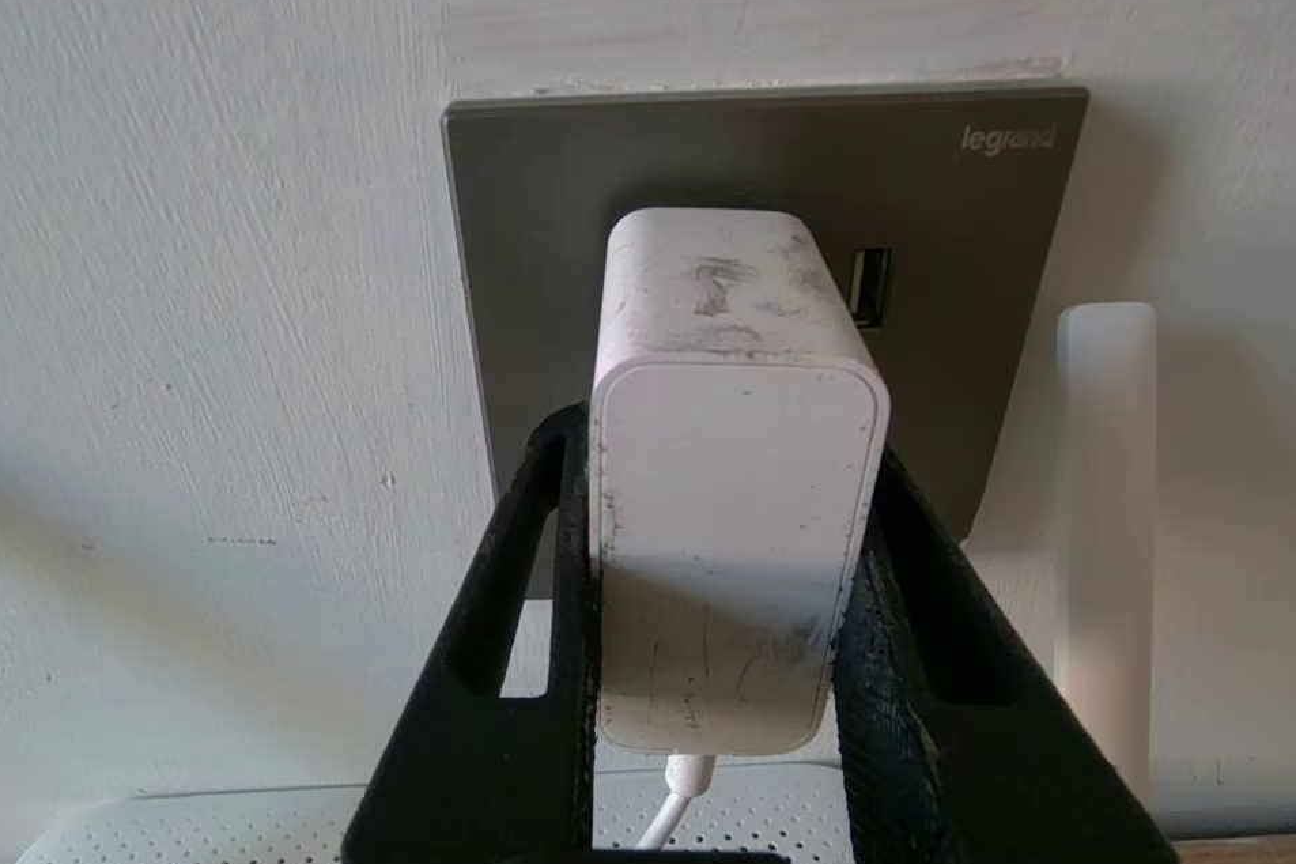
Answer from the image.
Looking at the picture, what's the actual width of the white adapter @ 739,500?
About 3.0 centimetres

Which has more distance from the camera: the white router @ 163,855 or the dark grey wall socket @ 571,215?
The white router

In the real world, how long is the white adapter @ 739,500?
About 7.3 centimetres

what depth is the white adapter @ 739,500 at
About 9.5 centimetres

